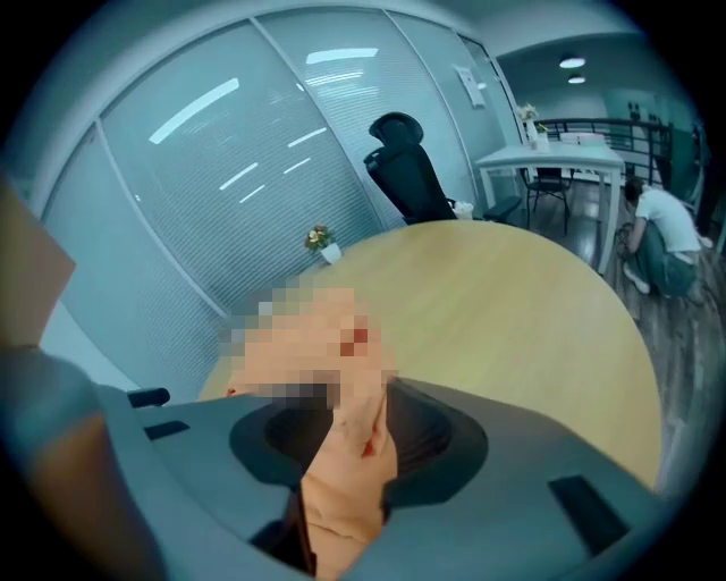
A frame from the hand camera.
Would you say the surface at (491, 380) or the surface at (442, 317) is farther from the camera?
surface at (442, 317)
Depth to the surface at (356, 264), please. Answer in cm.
53.0
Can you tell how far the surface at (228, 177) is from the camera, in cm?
62.1
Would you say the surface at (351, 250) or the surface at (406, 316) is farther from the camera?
surface at (351, 250)
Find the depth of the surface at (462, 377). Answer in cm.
16.0
